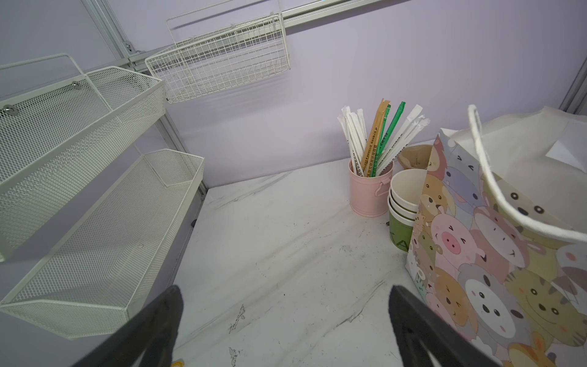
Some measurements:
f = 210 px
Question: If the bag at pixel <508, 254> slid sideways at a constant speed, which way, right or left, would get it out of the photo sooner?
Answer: Right

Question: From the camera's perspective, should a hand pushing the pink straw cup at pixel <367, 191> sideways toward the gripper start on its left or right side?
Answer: Right

